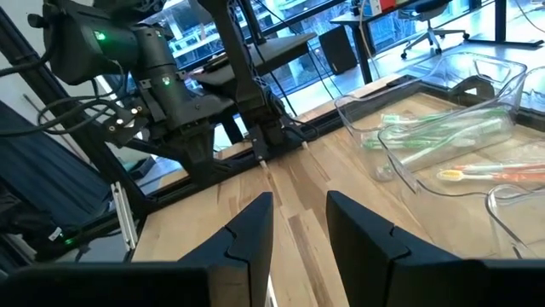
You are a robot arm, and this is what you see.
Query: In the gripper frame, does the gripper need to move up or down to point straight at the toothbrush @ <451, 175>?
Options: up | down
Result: down
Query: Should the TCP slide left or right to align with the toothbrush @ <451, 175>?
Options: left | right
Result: right
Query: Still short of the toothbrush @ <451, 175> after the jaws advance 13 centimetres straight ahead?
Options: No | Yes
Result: Yes
